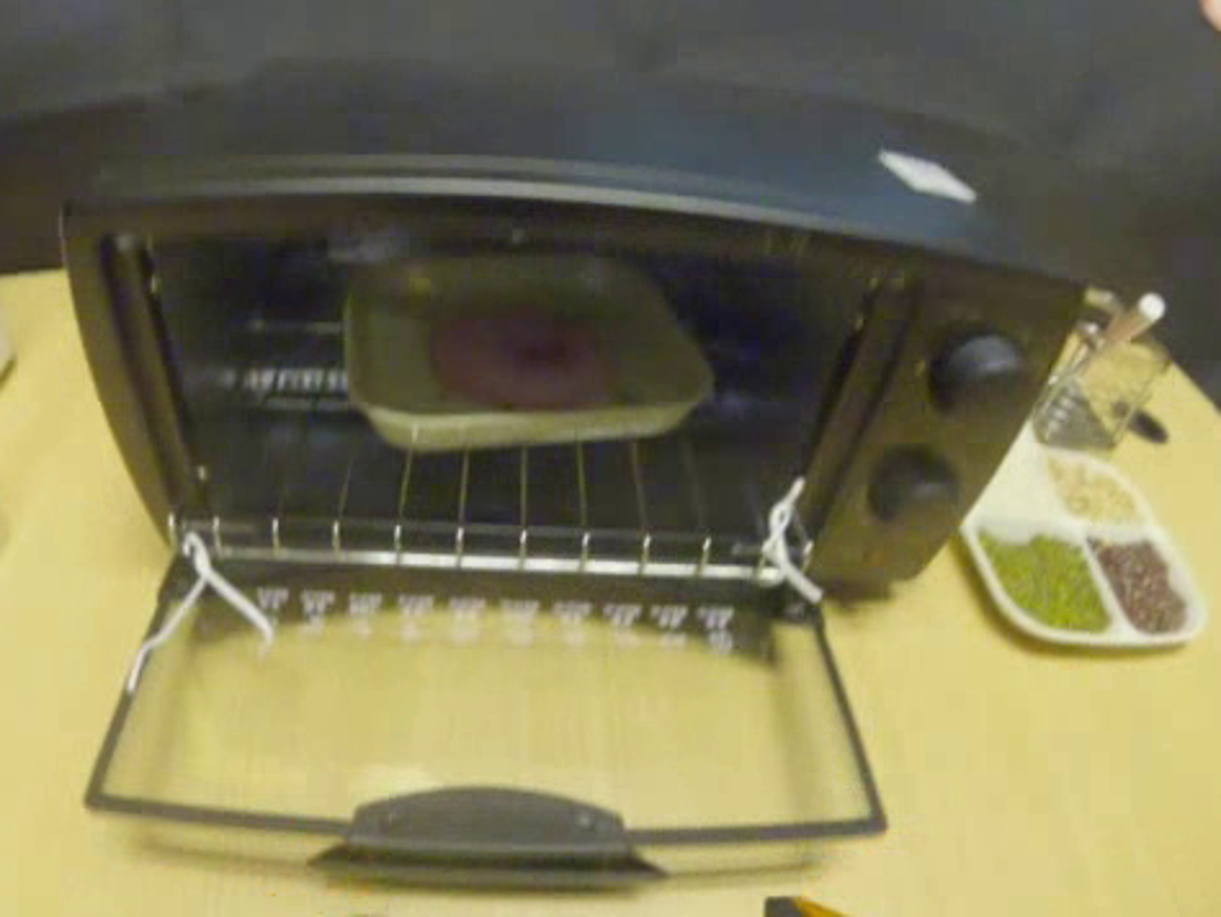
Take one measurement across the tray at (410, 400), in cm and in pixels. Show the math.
Real size ≈ 16.4 cm
Edge pixels: (345, 359), (690, 338)
Size in the image = √((690 − 345)² + (359 − 338)²) = 346 px
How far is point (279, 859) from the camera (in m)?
0.264
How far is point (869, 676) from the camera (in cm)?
34.4
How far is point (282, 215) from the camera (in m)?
0.209
